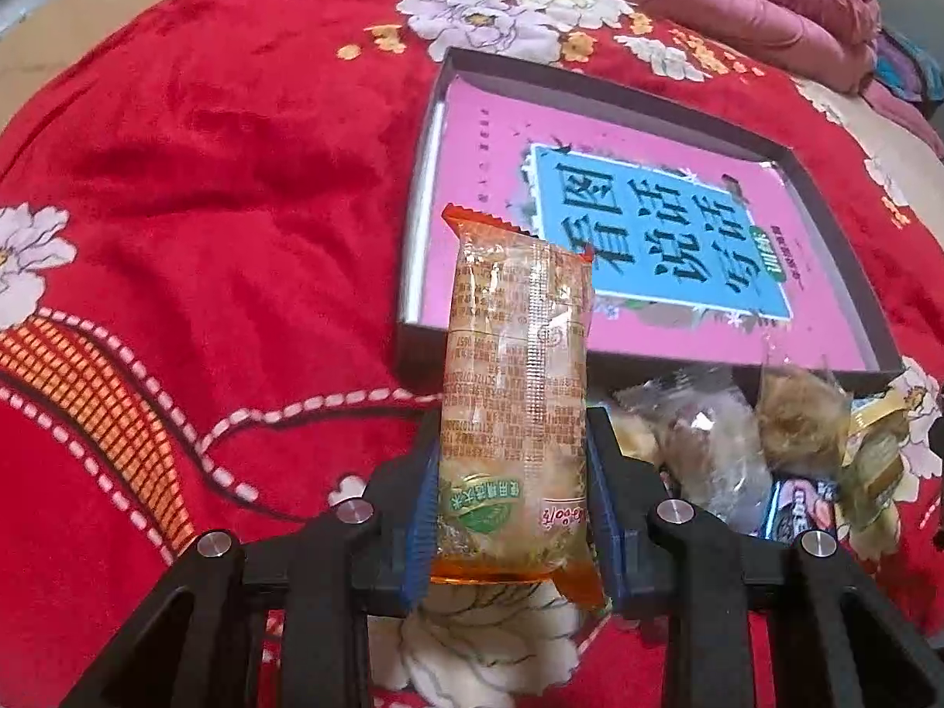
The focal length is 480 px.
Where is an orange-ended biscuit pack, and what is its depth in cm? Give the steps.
Pixel: (515, 362)
Edge pixels: (443, 393), (583, 397)
Size in pixels = √((583 - 443)² + (397 - 393)²) = 140 px
Physical size ≈ 3.2 cm
Distance = focal length × physical size / size in pixels = 480 × 3.2 / 140 = 11.0 cm
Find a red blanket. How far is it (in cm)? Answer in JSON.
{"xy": [153, 300], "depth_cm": 15.3}
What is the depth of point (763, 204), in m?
0.341
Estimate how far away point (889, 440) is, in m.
0.200
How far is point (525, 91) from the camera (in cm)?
32.2
